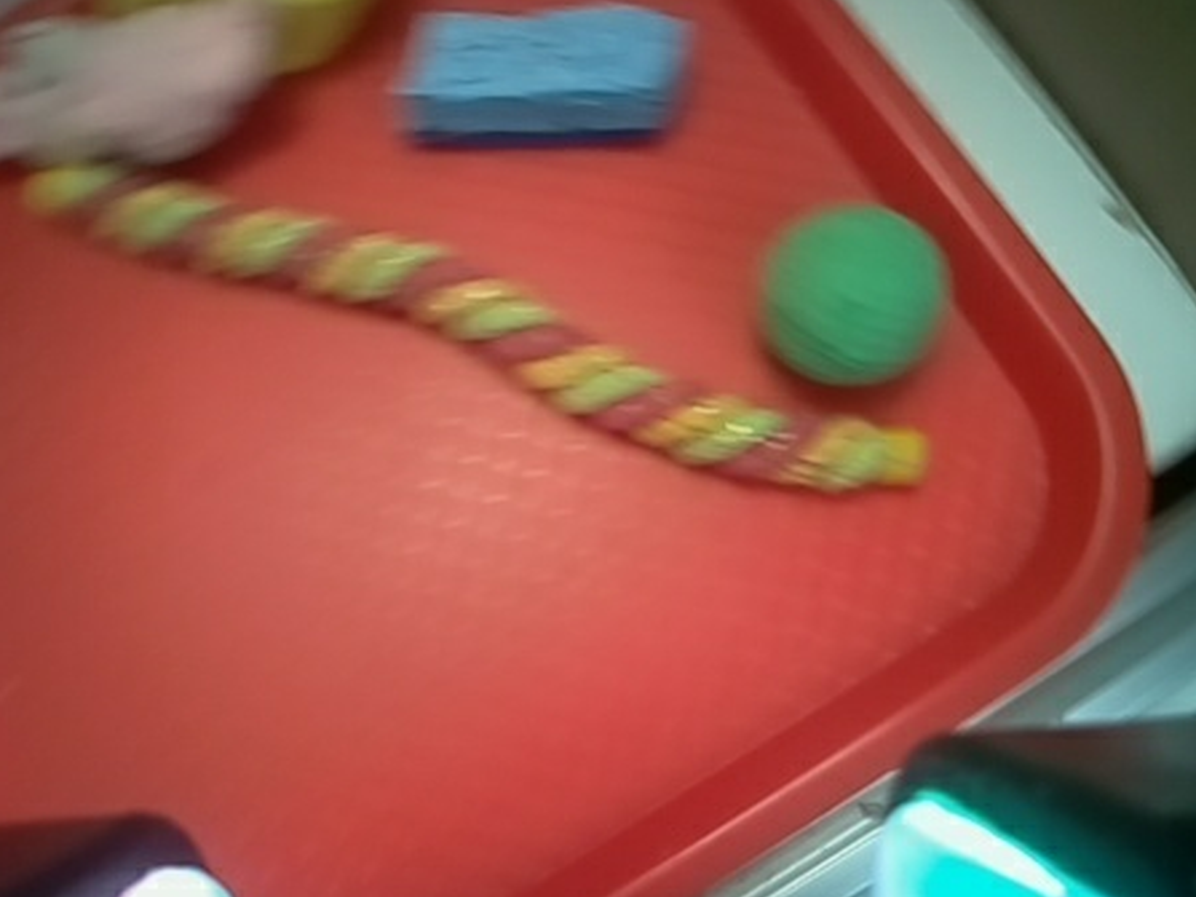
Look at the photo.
I'm curious how wide the ball is. Measure in metres.
Answer: To fit around the ball, the fingers should spread 0.042 m.
The ball at (x=854, y=295) to the tray at (x=421, y=678), how far in metres?
Answer: The 3D distance between the ball and the tray comes to 0.134 m.
What is the length of the sponge at its widest or tallest, whichever is longer in metres?
Answer: The object referred to as the sponge is roughly 0.074 m long.
Estimate the sponge's real width, not how big it looks in the image. Measure in metres.
Answer: The estimated width of the sponge is 0.032 m.
